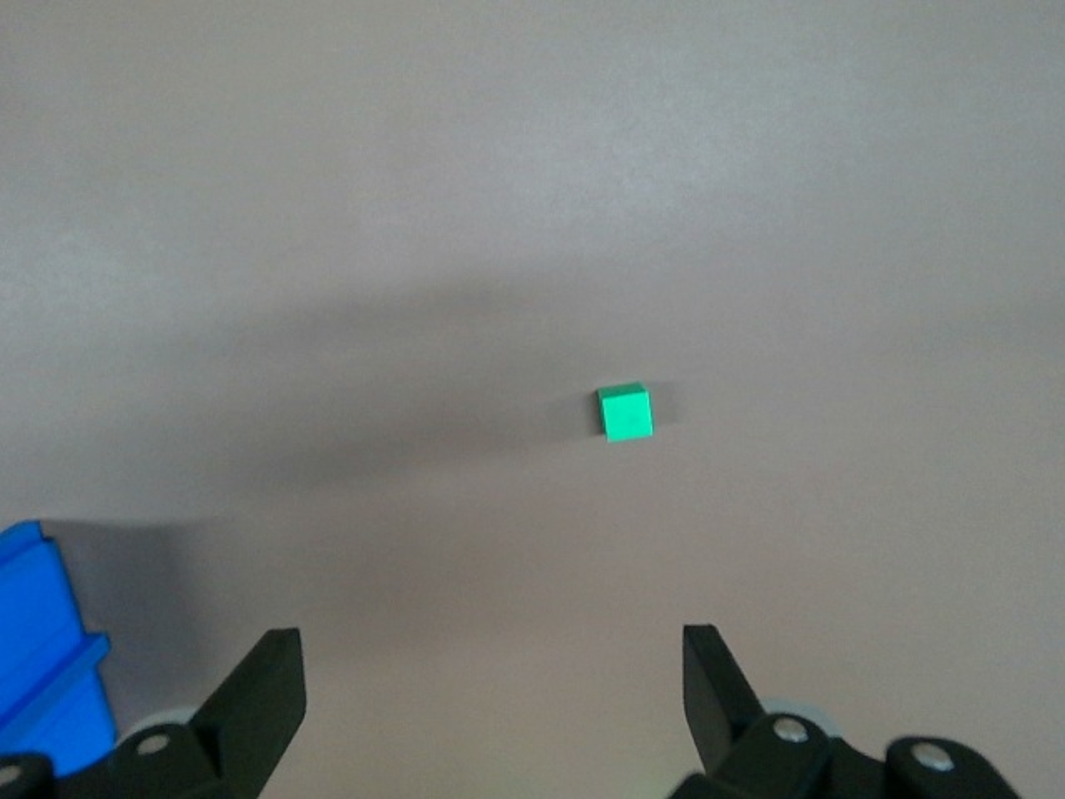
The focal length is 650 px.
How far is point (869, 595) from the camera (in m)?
0.578
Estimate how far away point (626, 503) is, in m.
0.553
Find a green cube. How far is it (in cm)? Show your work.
Position in the image: (623, 403)
Endpoints: (622, 384), (631, 439)
Size in pixels = √((631 - 622)² + (439 - 384)²) = 56 px
Real size ≈ 4.3 cm
Depth = focal length · real size / size in pixels = 650 · 4.3 / 56 = 49.9 cm
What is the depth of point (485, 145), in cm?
47.3
